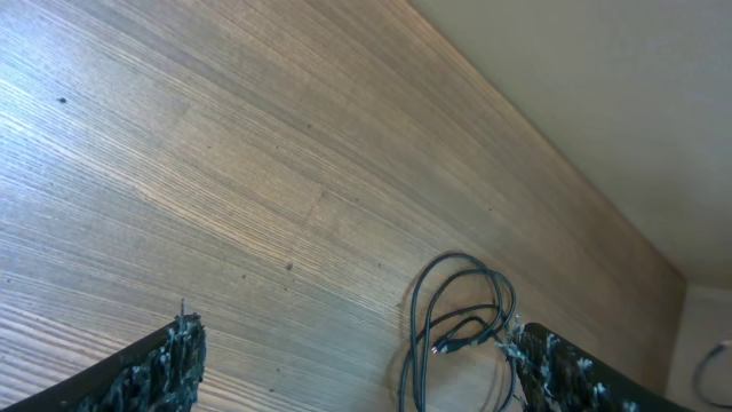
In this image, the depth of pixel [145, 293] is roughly 346 millimeters.
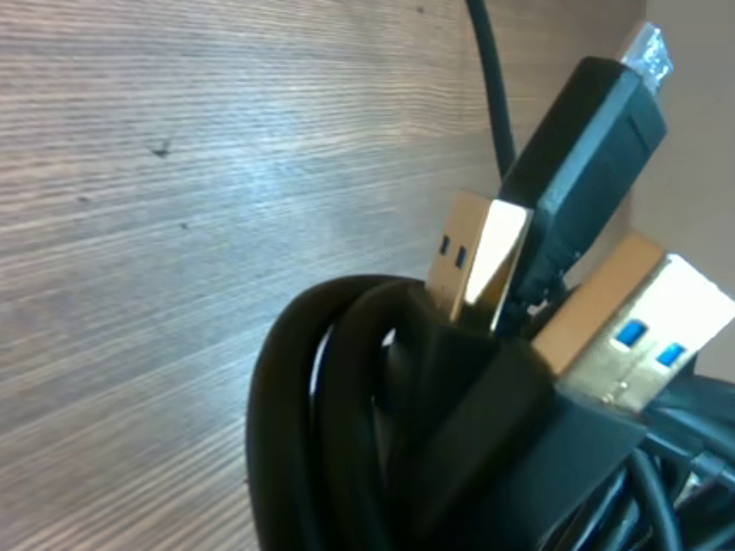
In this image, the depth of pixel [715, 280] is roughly 746 millimeters.
